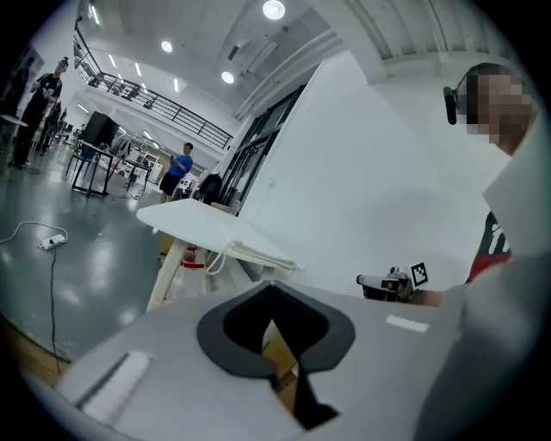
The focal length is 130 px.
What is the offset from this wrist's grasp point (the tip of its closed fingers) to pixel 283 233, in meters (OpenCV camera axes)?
(0.077, 0.069, 0.851)

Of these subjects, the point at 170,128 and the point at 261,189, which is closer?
the point at 261,189

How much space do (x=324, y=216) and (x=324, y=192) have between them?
177mm

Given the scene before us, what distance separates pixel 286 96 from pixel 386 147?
15.865 feet

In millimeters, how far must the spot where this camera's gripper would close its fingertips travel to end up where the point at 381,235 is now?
622

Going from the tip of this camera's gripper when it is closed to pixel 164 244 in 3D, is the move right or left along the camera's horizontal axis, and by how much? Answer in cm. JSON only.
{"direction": "left", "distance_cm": 118.1}

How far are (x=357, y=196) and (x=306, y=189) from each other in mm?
388

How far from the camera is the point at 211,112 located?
17.536ft

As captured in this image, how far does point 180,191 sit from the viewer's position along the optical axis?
469.9 centimetres

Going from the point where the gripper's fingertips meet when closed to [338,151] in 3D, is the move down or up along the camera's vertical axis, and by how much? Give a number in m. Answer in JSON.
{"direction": "up", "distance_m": 0.547}

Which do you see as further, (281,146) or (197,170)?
(197,170)

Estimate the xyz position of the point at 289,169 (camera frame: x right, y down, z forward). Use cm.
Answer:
(17.2, -47.4, 123.7)

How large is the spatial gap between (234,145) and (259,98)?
224.9 centimetres

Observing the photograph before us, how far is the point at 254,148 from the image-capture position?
10.914ft

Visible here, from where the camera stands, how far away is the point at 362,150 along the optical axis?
2.304 feet

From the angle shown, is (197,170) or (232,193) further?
(197,170)

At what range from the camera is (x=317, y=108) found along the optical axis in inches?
51.70

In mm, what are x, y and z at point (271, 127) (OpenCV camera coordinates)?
(-16, -2744, 3555)

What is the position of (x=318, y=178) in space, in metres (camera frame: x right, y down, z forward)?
(0.340, -0.287, 0.918)

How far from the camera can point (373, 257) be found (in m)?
0.49

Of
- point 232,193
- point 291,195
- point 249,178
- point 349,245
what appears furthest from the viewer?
point 232,193

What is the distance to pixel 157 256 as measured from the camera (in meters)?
1.13

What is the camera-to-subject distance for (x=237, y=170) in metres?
3.79

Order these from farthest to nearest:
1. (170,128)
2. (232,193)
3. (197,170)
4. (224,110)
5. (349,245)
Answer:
1. (197,170)
2. (224,110)
3. (170,128)
4. (232,193)
5. (349,245)

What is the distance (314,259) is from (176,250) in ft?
2.18

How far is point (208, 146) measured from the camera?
209.98 inches

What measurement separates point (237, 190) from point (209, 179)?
143.0 cm
